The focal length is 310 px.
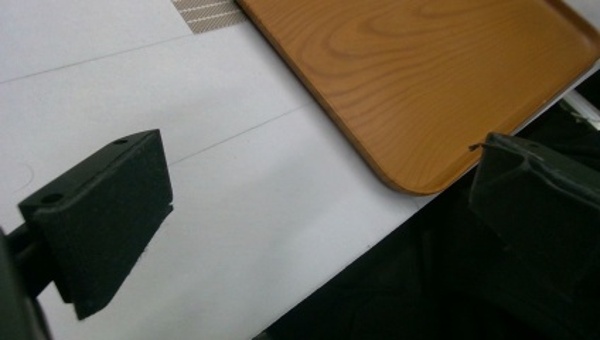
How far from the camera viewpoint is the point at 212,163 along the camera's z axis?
19.0cm

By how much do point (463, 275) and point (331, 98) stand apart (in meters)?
0.169

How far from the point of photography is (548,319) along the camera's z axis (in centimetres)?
19.3

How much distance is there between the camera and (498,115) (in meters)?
0.269

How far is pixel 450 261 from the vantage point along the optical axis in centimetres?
24.9

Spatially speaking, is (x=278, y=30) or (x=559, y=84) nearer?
(x=278, y=30)

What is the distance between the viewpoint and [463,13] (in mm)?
325

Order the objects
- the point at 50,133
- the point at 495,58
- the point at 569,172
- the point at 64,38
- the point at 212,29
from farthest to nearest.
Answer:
the point at 495,58 > the point at 212,29 > the point at 64,38 > the point at 50,133 > the point at 569,172

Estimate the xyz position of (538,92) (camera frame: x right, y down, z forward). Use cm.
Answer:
(23.2, -7.5, 29.6)

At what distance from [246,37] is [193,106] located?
80 millimetres

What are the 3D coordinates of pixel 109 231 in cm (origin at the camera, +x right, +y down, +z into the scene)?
(-4.1, 1.3, 6.6)

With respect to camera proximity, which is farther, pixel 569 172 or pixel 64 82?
pixel 64 82

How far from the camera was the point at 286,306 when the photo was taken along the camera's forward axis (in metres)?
0.165

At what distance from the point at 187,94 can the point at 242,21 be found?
8.7 cm

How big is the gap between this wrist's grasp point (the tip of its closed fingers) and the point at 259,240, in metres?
0.087

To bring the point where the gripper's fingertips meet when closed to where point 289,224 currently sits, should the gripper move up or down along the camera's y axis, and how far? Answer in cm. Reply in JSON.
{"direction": "down", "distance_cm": 3.7}

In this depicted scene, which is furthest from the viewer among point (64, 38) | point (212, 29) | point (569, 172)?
point (212, 29)

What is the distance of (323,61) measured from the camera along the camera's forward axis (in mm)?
245

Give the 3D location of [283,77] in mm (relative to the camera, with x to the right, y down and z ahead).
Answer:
(-13, -71, 234)

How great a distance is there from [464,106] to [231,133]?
0.199 metres

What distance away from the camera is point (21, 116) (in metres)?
0.173

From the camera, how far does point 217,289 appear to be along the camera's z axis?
0.160 m

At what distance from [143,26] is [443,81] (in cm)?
24.7

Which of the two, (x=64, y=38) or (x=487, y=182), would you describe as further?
(x=64, y=38)

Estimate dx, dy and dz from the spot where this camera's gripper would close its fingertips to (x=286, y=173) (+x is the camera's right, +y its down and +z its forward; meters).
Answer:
(-0.014, 0.007, 0.092)

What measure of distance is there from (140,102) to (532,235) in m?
0.208

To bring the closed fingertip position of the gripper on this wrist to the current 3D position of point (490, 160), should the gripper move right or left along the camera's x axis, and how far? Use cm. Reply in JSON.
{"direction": "right", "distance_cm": 4.4}
